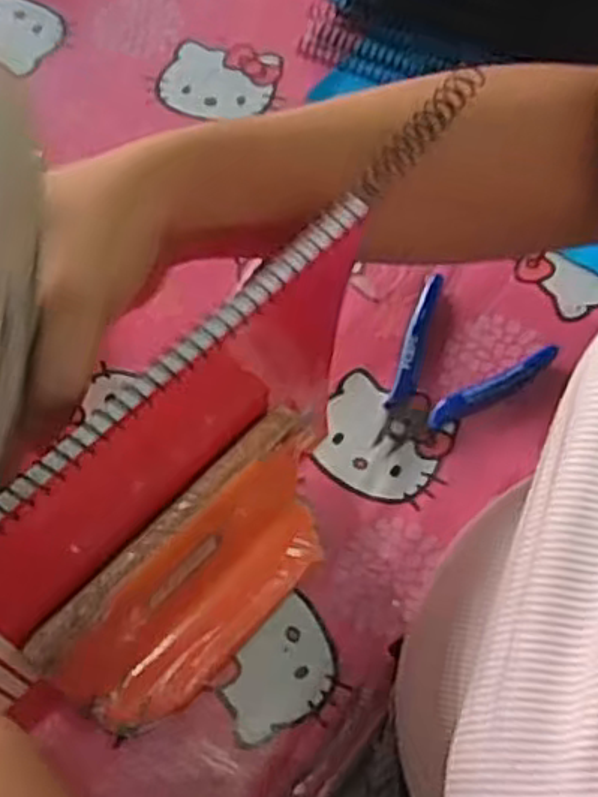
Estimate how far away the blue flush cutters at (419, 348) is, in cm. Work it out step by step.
Edges: (378, 439), (557, 346)
Actual size: about 11.6 cm
Apparent size = sqrt((557 - 378)^2 + (439 - 346)^2) = 202 px
Focal length: about 910 px
Distance from the camera = focal length * actual size / apparent size = 910 * 11.6 / 202 = 52.3 cm
